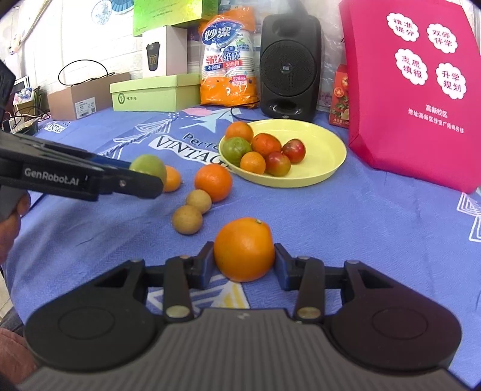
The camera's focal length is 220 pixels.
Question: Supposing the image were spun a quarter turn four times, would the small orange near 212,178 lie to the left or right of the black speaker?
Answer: Left.

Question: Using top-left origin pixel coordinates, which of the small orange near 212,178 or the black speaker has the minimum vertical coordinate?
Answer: The black speaker.

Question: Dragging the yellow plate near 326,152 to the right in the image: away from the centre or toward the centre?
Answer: Away from the centre.

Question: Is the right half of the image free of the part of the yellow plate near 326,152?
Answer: No.

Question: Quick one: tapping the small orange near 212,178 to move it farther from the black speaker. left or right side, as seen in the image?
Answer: Right.

